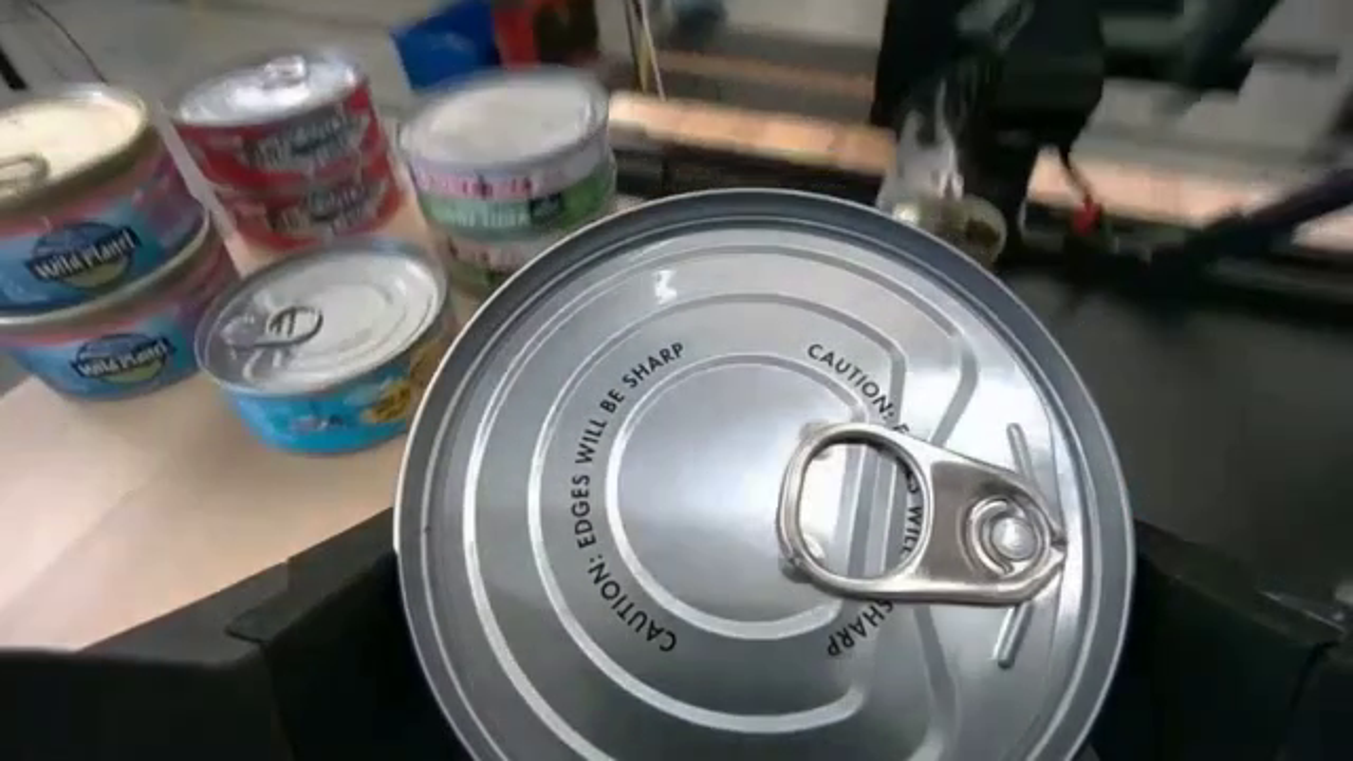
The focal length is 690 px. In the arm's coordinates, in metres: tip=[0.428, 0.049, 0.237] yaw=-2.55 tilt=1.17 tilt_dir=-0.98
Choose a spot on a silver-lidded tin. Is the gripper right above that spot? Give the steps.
Silver-lidded tin: at (753, 497)
Spot straight below the gripper: (745, 506)
Gap right in the image ≈ -0.001 m
Gap up in the image ≈ -0.016 m
Image right, in the arm's axes = (cos(yaw), sin(yaw)) = (cos(-2.55), sin(-2.55)) = (-0.830, -0.558)
Image up, in the arm's axes = (-sin(yaw), cos(yaw)) = (0.558, -0.830)
Move = gap right * image right + gap up * image up = -0.001 * (-0.830, -0.558) + (-0.016) * (0.558, -0.830) = (-0.008, 0.014) m
New position = tip + move = (0.428, 0.049) + (-0.008, 0.014) = (0.420, 0.063) m
Distance to move = sqrt((-0.008)^2 + 0.014^2) = 0.016 m
Lined up (within 0.02 m)? 0.016 < 0.02, so yes
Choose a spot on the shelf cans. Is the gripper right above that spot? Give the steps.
Shelf cans: at (318, 345)
Spot straight below the gripper: (745, 506)
Gap right in the image ≈ -0.129 m
Gap up in the image ≈ 0.105 m
Image right, in the arm's axes = (cos(yaw), sin(yaw)) = (cos(-2.55), sin(-2.55)) = (-0.830, -0.558)
Image up, in the arm's axes = (-sin(yaw), cos(yaw)) = (0.558, -0.830)
Move = gap right * image right + gap up * image up = -0.129 * (-0.830, -0.558) + 0.105 * (0.558, -0.830) = (0.166, -0.015) m
New position = tip + move = (0.428, 0.049) + (0.166, -0.015) = (0.594, 0.034) m
Distance to move = sqrt(0.166^2 + (-0.015)^2) = 0.167 m
Lined up (within 0.02 m)? 0.167 >= 0.02, so no
